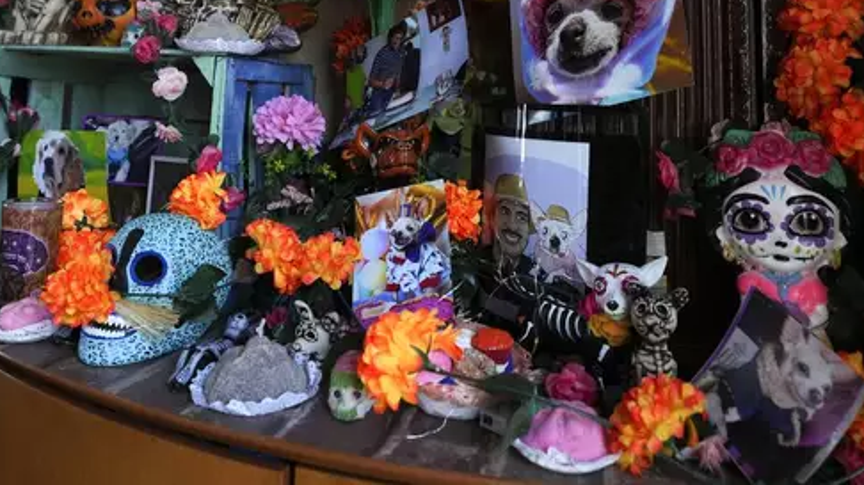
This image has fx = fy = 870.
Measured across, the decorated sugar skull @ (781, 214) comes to 12 centimetres.
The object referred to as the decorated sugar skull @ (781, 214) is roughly 20 centimetres long.
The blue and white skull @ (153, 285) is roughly 14 centimetres across.
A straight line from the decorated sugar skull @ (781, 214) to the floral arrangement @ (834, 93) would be 14 centimetres long.
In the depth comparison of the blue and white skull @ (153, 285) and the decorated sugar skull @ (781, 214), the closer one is the decorated sugar skull.
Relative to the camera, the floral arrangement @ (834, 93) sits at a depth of 85 centimetres.
